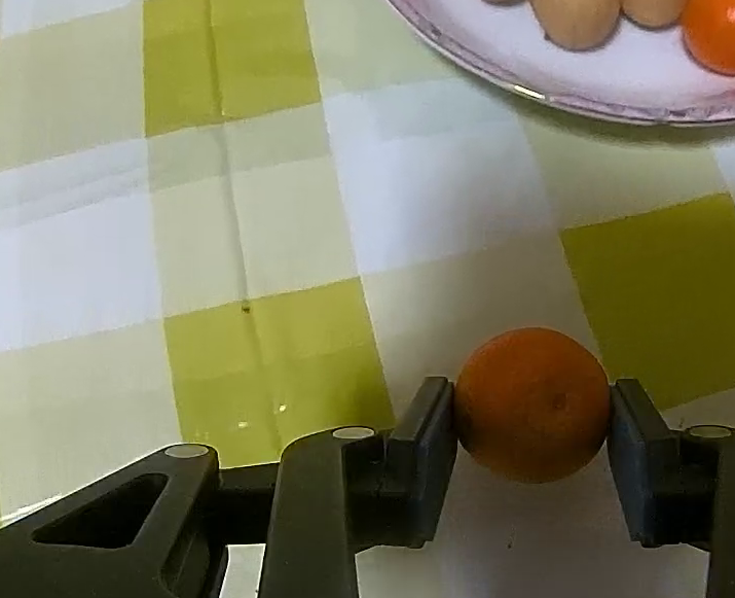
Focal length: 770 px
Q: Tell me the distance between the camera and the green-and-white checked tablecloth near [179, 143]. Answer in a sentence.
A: The depth is 0.222 m.
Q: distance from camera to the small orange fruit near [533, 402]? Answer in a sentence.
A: Its depth is about 0.142 m.
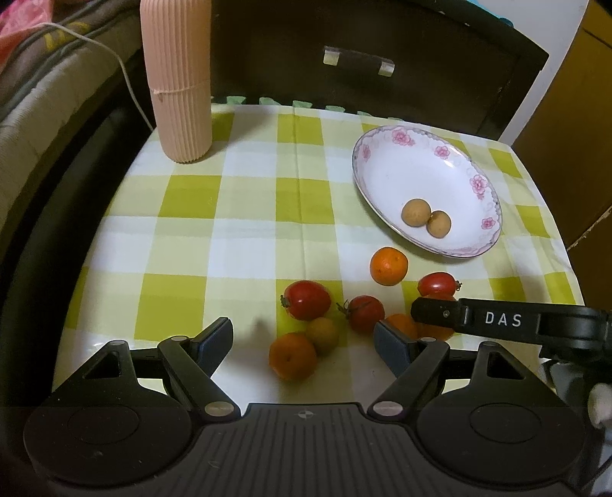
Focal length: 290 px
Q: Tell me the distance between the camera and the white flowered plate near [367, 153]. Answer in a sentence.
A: The depth is 0.294 m.
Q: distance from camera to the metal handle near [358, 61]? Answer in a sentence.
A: Its depth is about 0.285 m.
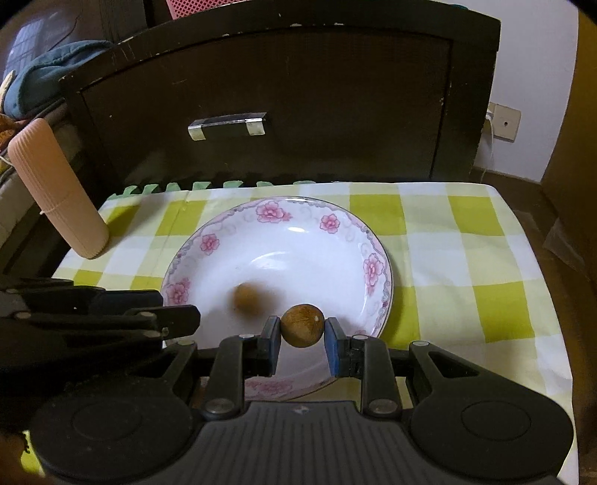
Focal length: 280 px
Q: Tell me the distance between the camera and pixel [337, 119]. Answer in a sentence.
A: The depth is 0.257 m.
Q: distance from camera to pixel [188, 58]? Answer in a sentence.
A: Its depth is about 0.216 m.
